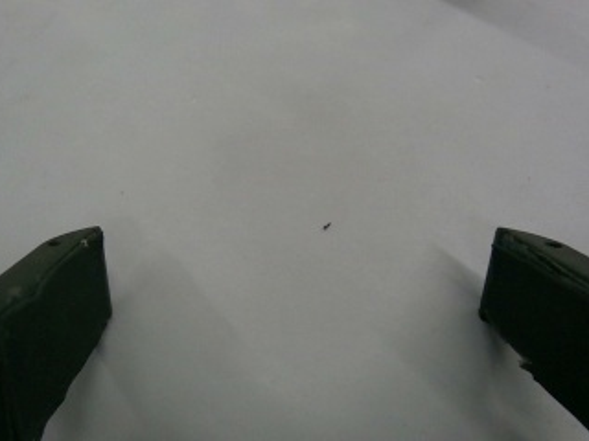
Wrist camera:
Operator: Measure the straight-line distance from the point at (236, 291) to the point at (433, 67). [cm] Number only.
Robot: 10.1
Operator: Along the viewing direction, how far away is the point at (407, 340) in cm? Number only.
Robot: 9.7
Operator: Say which is more distant from the camera: the point at (297, 395) or the point at (433, 67).
Robot: point at (433, 67)
Operator: Checking: how far is the point at (426, 118) from my camera right now in cm? Number only.
Robot: 12.8
